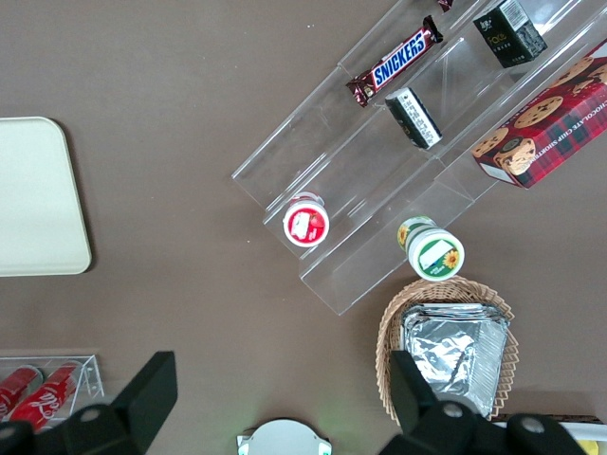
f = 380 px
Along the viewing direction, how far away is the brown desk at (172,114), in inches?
21.7 in

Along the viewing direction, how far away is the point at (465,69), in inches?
21.1 in

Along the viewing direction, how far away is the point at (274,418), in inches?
27.6 in

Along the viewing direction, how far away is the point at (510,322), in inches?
24.2 in

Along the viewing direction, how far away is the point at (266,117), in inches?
21.8 in

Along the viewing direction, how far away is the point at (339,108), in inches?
21.6 in

